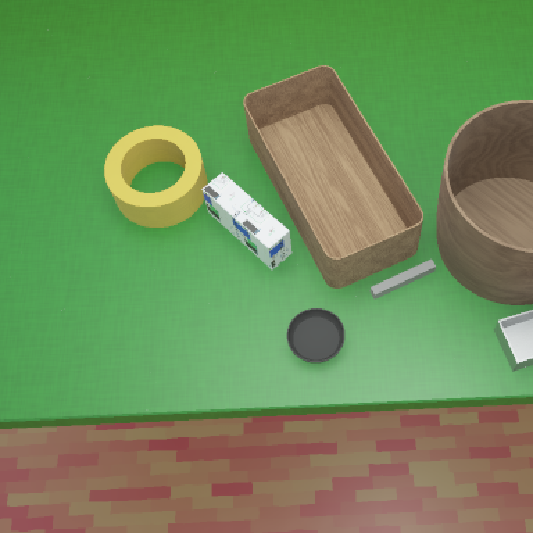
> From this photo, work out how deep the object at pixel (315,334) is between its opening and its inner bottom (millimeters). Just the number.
10
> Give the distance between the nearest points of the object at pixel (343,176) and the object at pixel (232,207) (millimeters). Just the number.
19
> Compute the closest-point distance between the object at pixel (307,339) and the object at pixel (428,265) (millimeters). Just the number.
49
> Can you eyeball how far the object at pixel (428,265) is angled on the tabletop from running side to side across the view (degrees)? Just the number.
25
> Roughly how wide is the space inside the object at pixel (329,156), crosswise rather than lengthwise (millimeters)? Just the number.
115
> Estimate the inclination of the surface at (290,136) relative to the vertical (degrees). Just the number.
90
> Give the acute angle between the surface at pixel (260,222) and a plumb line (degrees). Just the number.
90
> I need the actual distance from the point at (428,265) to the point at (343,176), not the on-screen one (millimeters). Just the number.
160
